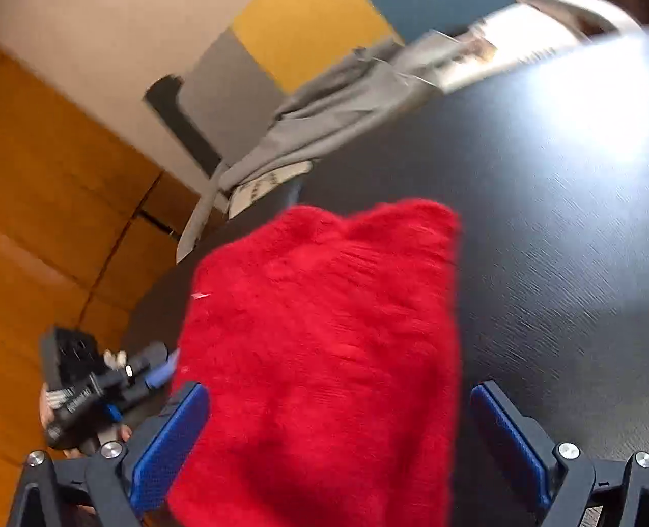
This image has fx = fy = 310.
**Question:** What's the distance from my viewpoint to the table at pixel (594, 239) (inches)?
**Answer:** 5.9 inches

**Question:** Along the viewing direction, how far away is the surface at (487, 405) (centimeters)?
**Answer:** 9.4 centimeters

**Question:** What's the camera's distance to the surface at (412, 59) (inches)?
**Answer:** 24.0 inches

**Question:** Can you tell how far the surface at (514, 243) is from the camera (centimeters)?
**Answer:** 19.5 centimeters

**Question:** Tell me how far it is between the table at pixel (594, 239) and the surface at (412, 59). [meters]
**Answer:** 0.660 meters

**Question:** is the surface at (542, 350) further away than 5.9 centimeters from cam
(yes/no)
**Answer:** yes

